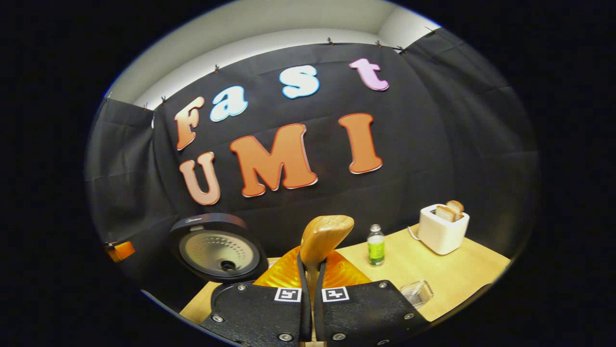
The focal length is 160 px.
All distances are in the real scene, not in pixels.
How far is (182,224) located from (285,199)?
500 mm

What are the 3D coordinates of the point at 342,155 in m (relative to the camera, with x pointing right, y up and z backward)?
(0.150, 0.108, -0.660)

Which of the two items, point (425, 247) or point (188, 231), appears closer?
point (188, 231)

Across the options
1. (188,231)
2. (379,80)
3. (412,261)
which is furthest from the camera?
(379,80)

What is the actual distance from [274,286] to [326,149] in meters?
0.632

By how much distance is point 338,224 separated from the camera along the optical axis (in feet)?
0.336

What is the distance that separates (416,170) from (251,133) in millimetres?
830

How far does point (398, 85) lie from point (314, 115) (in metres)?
0.541

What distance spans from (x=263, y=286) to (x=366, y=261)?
1.985 feet

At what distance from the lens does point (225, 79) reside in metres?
0.620

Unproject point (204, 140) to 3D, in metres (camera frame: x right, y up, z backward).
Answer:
(-0.552, 0.221, -0.660)

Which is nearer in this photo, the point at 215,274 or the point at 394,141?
the point at 215,274

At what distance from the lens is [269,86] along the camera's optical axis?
2.051 feet

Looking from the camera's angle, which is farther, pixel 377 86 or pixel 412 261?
pixel 377 86

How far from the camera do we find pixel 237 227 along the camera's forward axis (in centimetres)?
26.2

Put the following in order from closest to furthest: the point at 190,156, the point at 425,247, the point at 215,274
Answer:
the point at 215,274, the point at 425,247, the point at 190,156

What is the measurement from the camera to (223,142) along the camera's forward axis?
0.658 m

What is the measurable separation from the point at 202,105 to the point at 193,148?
0.291m

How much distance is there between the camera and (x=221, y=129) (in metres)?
0.651

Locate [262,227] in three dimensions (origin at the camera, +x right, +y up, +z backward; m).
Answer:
(-0.233, -0.285, -0.714)

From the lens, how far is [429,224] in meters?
0.434

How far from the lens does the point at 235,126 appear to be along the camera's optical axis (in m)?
0.648

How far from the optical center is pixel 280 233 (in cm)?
71.4
